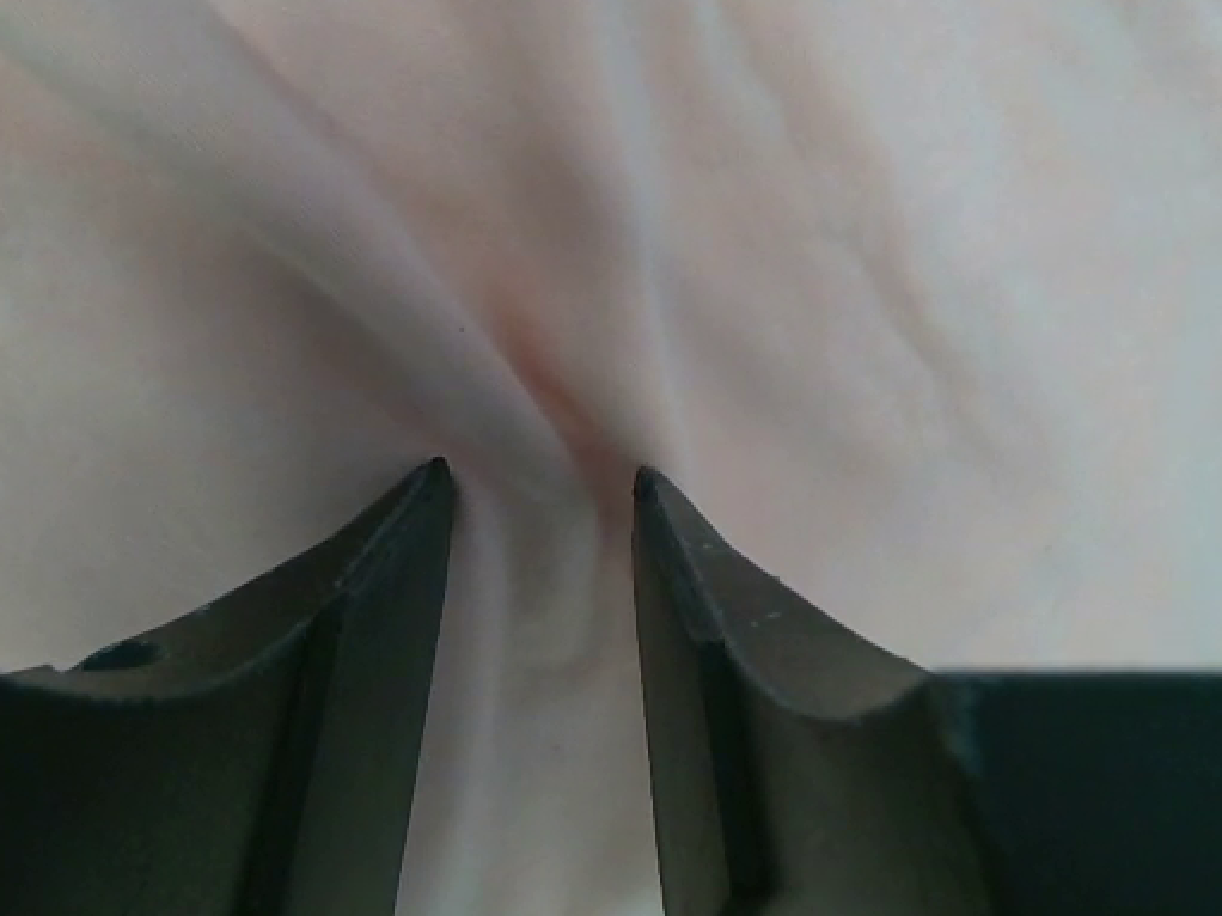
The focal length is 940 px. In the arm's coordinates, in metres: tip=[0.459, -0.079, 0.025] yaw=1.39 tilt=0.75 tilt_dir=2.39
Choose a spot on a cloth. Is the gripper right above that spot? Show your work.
Cloth: pixel (842, 161)
Spot straight below the gripper: (506, 461)
Error right in the image ≈ 0.065 m
Error up in the image ≈ 0.050 m
Image right, in the arm's axes = (cos(yaw), sin(yaw)) = (cos(1.39), sin(1.39)) = (0.180, 0.984)
Image up, in the arm's axes = (-sin(yaw), cos(yaw)) = (-0.984, 0.180)
Move = error right × image right + error up × image up = 0.065 × (0.180, 0.984) + 0.050 × (-0.984, 0.180) = (-0.037, 0.073) m
Goal = tip + move = (0.459, -0.079) + (-0.037, 0.073) = (0.422, -0.006) m
Distance to move = √((-0.037)² + 0.073²) = 0.082 m
Lined up (within 0.02 m)? 0.082 ≥ 0.02, so no
